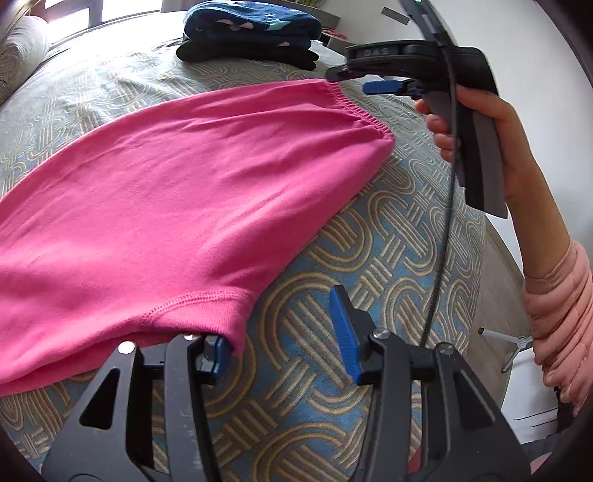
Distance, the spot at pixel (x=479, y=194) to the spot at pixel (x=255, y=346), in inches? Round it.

~9 inches.

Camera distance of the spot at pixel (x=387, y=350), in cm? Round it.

~7 centimetres.

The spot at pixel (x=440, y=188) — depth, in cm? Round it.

~27 centimetres.

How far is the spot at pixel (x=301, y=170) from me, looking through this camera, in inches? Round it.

~7 inches.

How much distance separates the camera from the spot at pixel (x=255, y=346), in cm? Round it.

~12 centimetres.

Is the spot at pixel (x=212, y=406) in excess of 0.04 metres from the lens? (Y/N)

Y.

